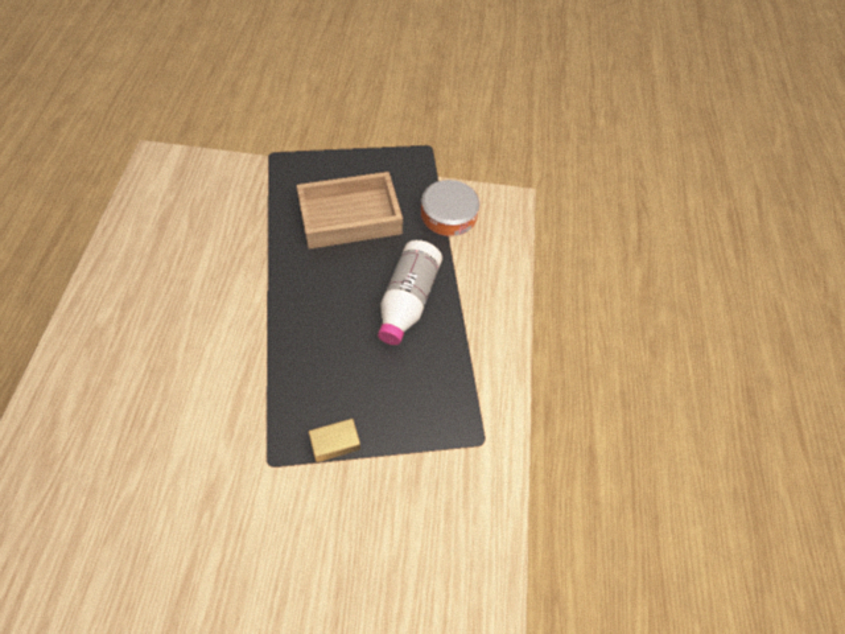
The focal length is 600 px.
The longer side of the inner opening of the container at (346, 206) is 4.8 inches.
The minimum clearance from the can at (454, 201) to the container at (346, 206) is 1.4 inches.
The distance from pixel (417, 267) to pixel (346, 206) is 7.0 inches.
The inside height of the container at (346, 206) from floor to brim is 1.0 inches.
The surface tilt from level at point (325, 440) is 0°.
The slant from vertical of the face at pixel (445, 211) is 89°.
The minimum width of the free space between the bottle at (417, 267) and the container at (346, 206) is 1.8 inches.
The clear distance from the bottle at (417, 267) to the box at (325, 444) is 4.4 inches.
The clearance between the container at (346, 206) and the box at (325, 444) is 10.7 inches.
